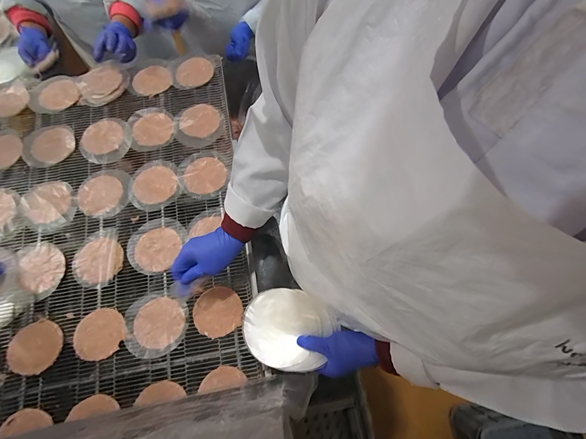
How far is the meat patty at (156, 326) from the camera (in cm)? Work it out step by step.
Edge pixels: (159, 296), (159, 349)
Real size ≈ 10.2 cm
Apparent size = 349 − 296 = 53 px
Focal length ≈ 280 px
Depth = focal length × real size / apparent size = 280 × 10.2 / 53 = 53.9 cm
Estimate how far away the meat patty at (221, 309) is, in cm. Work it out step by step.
Edge pixels: (217, 286), (217, 338)
Real size ≈ 10.2 cm
Apparent size = 338 − 286 = 52 px
Depth = focal length × real size / apparent size = 280 × 10.2 / 52 = 54.9 cm
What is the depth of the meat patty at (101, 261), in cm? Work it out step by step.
Edge pixels: (72, 262), (123, 262)
Real size ≈ 10.5 cm
Apparent size = 123 − 72 = 51 px
Depth = focal length × real size / apparent size = 280 × 10.5 / 51 = 57.6 cm
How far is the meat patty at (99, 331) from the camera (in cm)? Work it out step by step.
Edge pixels: (100, 308), (100, 360)
Real size ≈ 9.9 cm
Apparent size = 360 − 308 = 52 px
Depth = focal length × real size / apparent size = 280 × 9.9 / 52 = 53.3 cm
